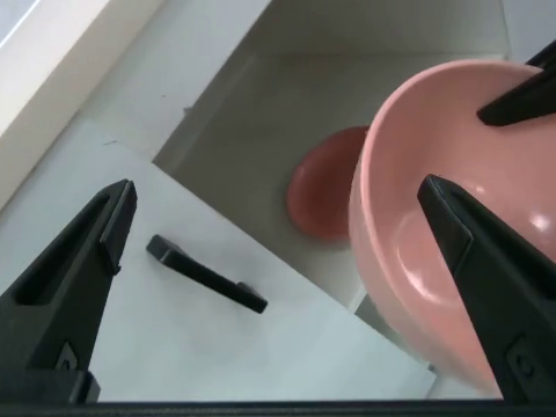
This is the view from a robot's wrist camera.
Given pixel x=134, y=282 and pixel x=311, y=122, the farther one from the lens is pixel x=311, y=122.
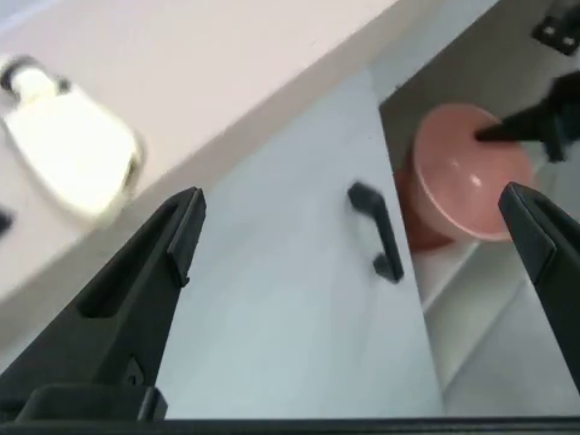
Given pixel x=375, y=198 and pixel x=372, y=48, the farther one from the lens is pixel x=375, y=198.
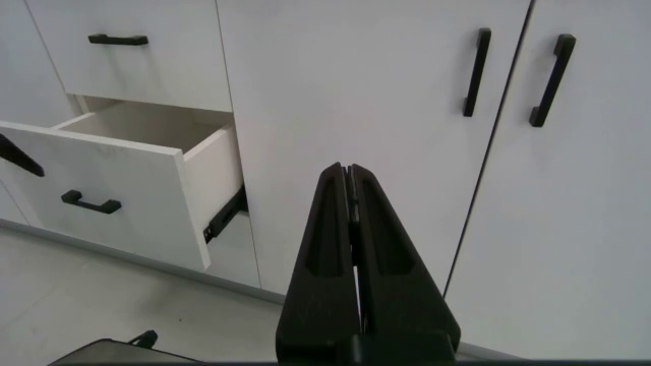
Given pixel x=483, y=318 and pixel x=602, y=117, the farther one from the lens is pixel x=483, y=318.
